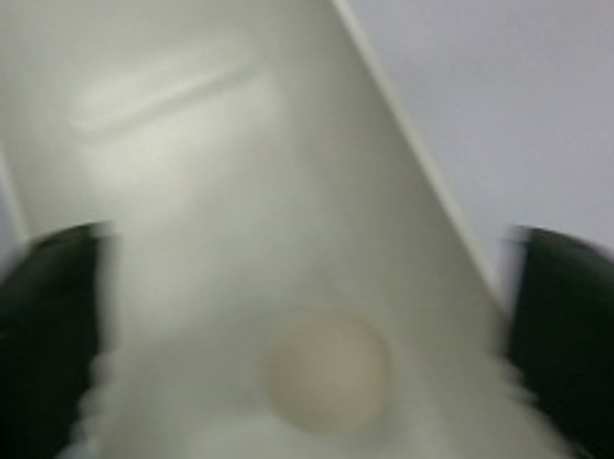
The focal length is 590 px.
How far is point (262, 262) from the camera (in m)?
0.229
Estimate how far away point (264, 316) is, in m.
0.224
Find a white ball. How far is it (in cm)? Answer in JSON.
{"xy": [327, 362], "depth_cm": 21.6}
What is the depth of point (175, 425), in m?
0.215
